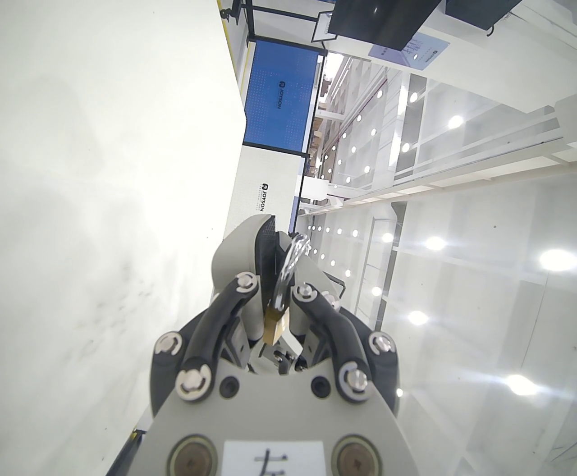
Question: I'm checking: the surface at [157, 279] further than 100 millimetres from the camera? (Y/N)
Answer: Y

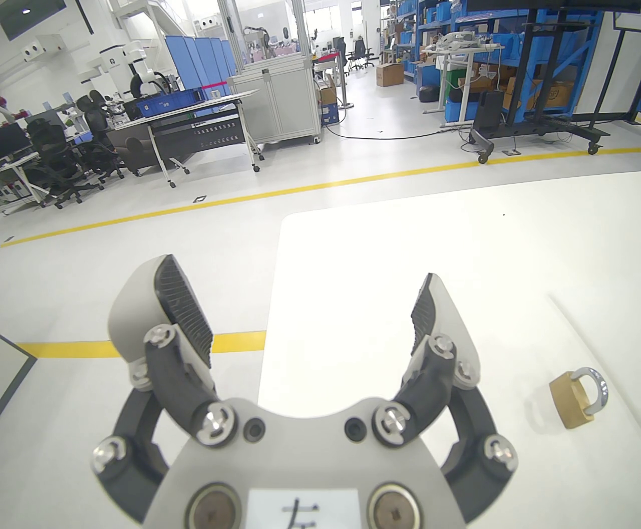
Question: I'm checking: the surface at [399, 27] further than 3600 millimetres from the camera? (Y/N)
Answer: Y

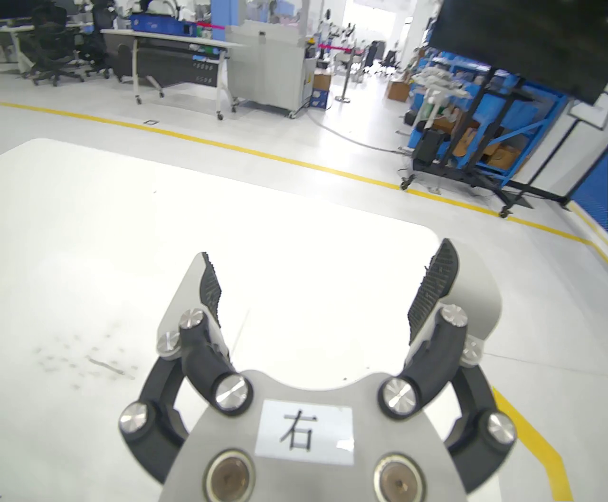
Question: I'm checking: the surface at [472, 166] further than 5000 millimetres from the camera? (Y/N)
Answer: N

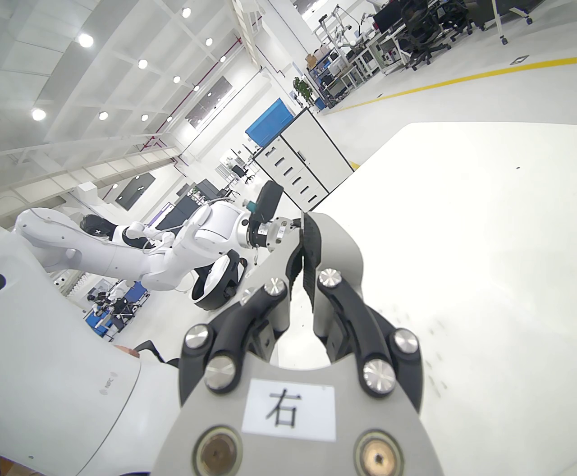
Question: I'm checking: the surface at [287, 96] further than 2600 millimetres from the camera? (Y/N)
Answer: Y

